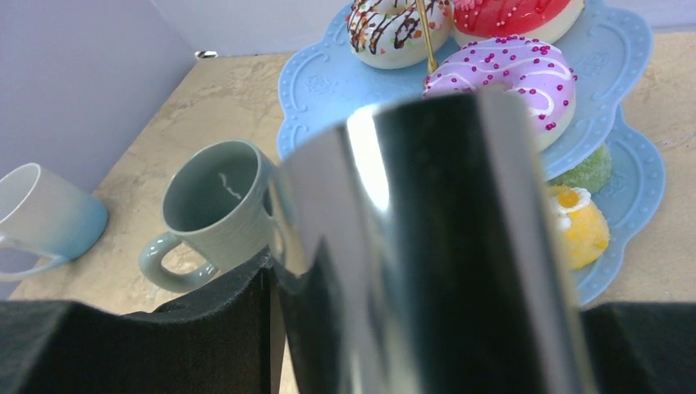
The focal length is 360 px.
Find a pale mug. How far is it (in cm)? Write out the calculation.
Position in the image: (226, 241)
Endpoints: (150, 280), (269, 160)
Size in the image = sqrt((269 - 150)**2 + (280 - 160)**2) = 169 px
True size ~ 13.1 cm
Depth = focal length * true size / size in the image = 360 * 13.1 / 169 = 27.9 cm
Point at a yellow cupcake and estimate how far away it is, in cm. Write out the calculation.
Position in the image: (583, 227)
Endpoints: (570, 187), (593, 261)
Size in the image = sqrt((593 - 570)**2 + (261 - 187)**2) = 77 px
True size ~ 4.7 cm
Depth = focal length * true size / size in the image = 360 * 4.7 / 77 = 22.0 cm
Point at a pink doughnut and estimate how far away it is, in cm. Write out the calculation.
Position in the image: (515, 63)
Endpoints: (454, 54), (574, 111)
Size in the image = sqrt((574 - 454)**2 + (111 - 54)**2) = 133 px
True size ~ 6.1 cm
Depth = focal length * true size / size in the image = 360 * 6.1 / 133 = 16.5 cm
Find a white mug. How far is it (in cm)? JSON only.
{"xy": [54, 215], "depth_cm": 37.9}
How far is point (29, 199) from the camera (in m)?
0.357
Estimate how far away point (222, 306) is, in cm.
7.5
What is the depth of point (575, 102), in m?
0.165
